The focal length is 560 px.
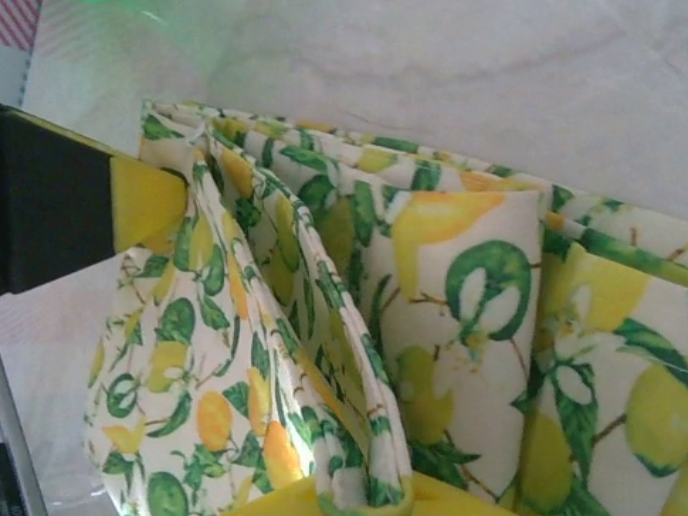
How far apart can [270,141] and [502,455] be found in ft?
0.36

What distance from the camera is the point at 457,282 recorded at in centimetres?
11.1

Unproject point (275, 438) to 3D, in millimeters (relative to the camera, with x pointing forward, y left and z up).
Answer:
(159, 20, -52)

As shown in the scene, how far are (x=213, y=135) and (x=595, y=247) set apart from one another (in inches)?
4.96

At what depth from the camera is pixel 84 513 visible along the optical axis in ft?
1.10

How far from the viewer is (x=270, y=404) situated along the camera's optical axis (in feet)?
0.53

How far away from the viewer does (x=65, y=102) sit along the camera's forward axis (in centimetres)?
39.8

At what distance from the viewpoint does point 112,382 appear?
0.770 ft

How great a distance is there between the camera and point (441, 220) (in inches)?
4.51

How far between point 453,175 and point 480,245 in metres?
0.02

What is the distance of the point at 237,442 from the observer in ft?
0.58

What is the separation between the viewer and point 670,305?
0.09 meters

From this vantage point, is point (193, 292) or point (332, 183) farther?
point (193, 292)

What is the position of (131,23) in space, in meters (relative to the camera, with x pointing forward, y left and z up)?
(0.321, 0.119, 0.131)

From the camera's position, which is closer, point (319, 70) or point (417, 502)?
point (417, 502)

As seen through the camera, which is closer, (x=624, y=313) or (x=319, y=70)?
(x=624, y=313)

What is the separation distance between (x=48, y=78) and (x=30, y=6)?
0.466 feet

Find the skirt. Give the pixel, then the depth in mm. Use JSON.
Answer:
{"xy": [450, 313], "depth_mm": 113}
